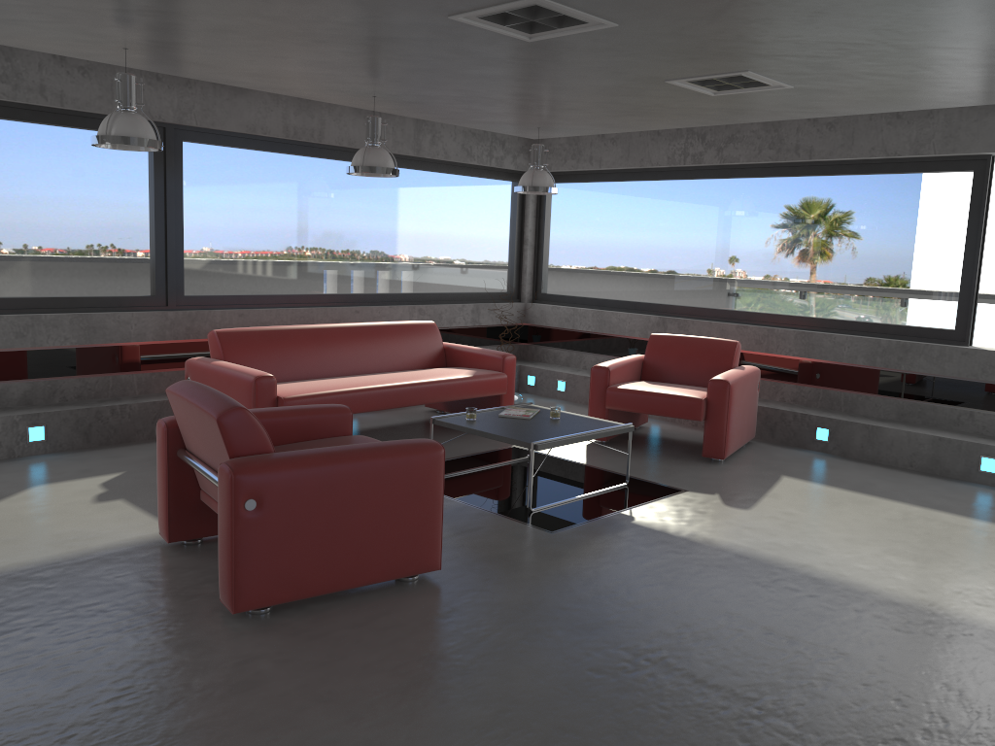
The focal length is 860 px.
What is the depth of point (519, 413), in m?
6.142
